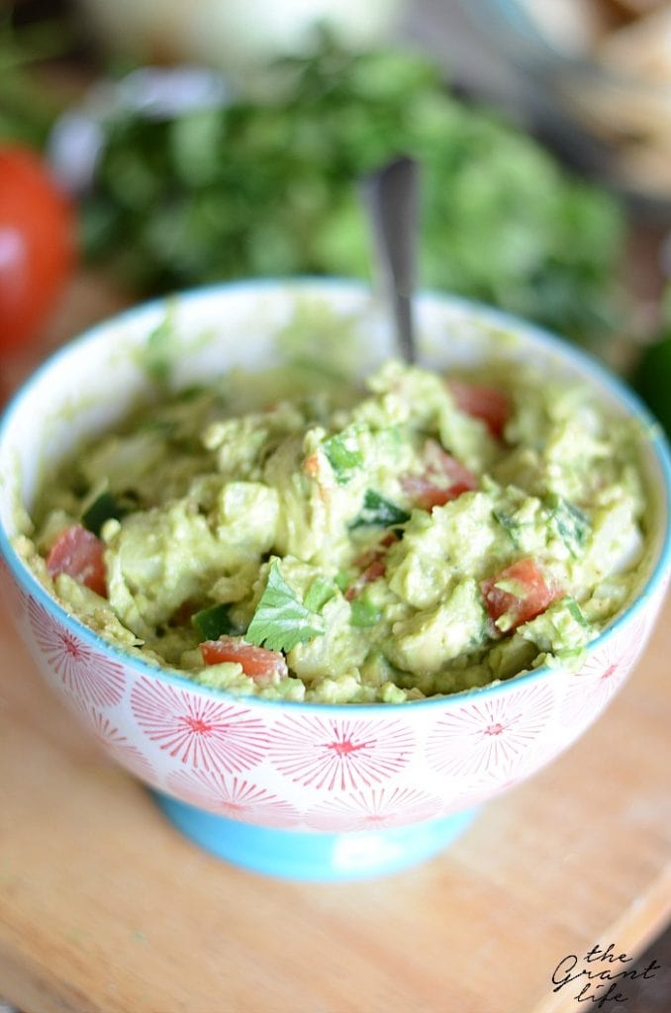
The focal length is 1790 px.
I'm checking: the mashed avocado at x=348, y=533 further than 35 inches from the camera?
nope
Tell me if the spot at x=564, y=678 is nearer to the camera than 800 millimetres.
yep
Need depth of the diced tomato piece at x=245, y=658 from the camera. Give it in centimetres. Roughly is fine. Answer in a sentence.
The diced tomato piece at x=245, y=658 has a depth from the camera of 35 centimetres.
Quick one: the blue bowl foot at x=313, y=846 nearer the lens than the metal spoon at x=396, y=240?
yep
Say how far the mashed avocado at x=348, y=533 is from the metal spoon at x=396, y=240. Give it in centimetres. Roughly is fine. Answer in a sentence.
The distance of the mashed avocado at x=348, y=533 from the metal spoon at x=396, y=240 is about 11 centimetres.
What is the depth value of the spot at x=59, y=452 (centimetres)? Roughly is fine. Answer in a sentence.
The spot at x=59, y=452 appears at a camera distance of 42 centimetres.
